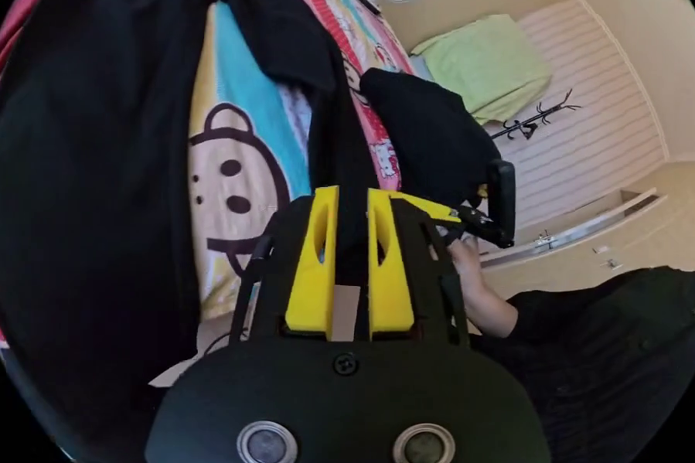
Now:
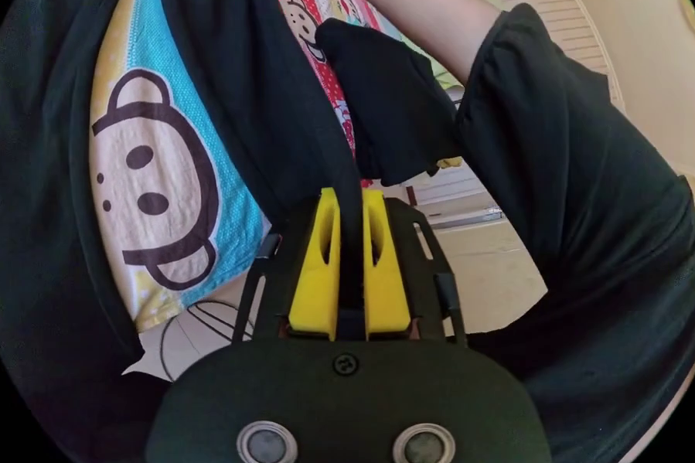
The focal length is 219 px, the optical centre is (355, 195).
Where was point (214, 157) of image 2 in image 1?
[288, 176]
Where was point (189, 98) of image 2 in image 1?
[268, 130]
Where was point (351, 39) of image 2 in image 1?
[390, 84]
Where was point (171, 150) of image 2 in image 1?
[255, 166]
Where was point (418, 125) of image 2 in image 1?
[456, 155]
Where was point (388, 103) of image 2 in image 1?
[427, 137]
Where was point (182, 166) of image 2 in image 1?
[263, 180]
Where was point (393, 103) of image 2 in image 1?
[431, 137]
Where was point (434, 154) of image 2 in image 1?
[474, 183]
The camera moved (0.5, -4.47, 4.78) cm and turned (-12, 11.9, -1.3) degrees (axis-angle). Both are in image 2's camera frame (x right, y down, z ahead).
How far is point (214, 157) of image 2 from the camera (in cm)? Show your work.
In image 1: (288, 176)
Lens distortion: too large to triangulate
Depth ≈ 20.7 cm
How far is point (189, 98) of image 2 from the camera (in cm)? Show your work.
In image 1: (268, 130)
Lens distortion: too large to triangulate
Depth ≈ 18.5 cm
